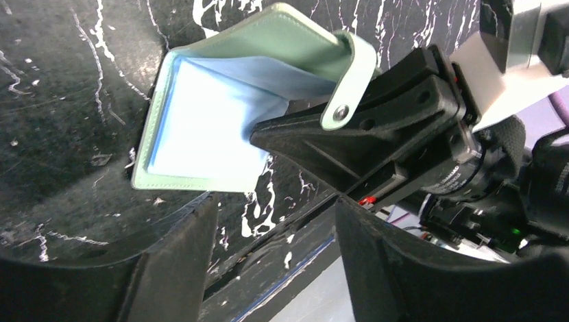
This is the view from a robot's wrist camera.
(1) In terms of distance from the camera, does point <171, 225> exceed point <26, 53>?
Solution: Nope.
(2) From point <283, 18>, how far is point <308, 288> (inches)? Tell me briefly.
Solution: Best guess: 15.4 in.
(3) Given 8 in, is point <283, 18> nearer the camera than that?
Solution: Yep.
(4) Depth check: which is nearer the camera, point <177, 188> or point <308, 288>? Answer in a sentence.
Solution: Point <177, 188> sits closer.
